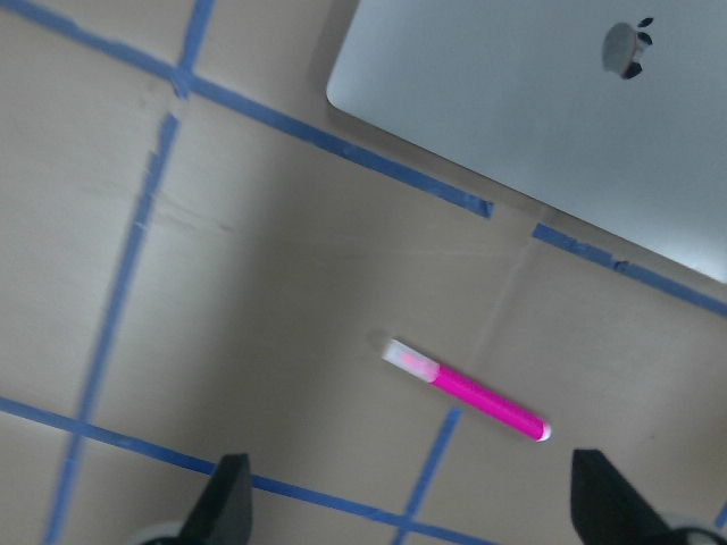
Estimate the camera's range to pixel (x=13, y=446). Give it in centimetres.
Answer: 37.6 cm.
Estimate the camera's range to pixel (x=3, y=288). Give it in centimetres.
Answer: 34.9 cm.
Estimate the camera's range to pixel (x=28, y=190). Give it in centimetres.
Answer: 33.5 cm.
